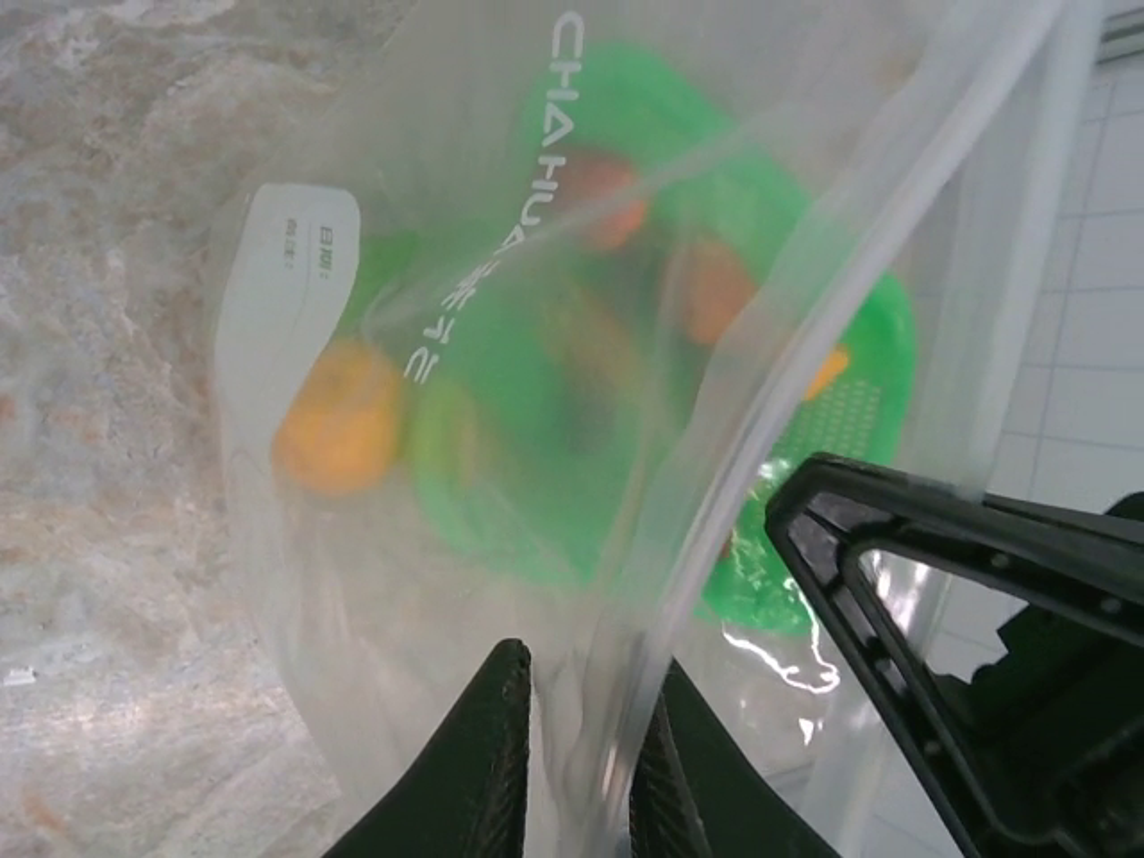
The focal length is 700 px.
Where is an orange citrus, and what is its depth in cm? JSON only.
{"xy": [336, 415], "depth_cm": 32.8}
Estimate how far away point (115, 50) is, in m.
0.297
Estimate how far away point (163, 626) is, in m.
0.337
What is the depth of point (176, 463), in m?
0.331
